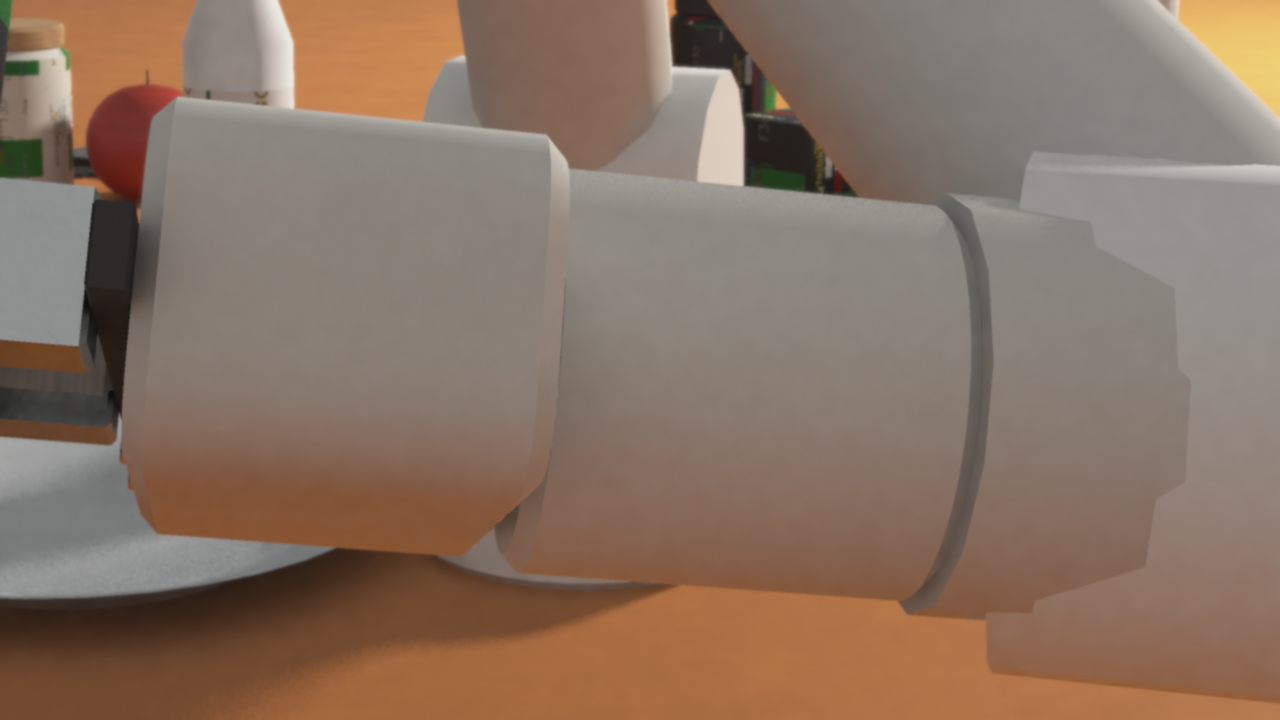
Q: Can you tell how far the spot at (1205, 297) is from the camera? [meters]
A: Approx. 0.387 m.
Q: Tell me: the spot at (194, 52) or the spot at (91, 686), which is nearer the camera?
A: The spot at (91, 686).
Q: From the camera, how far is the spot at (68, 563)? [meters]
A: Approx. 0.868 m.
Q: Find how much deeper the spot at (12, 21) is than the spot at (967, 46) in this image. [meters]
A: Approx. 1.109 m.
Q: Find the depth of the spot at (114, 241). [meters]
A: Approx. 0.326 m.
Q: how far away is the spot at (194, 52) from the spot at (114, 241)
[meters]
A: Approx. 0.978 m.
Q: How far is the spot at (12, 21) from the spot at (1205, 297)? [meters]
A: Approx. 1.310 m.
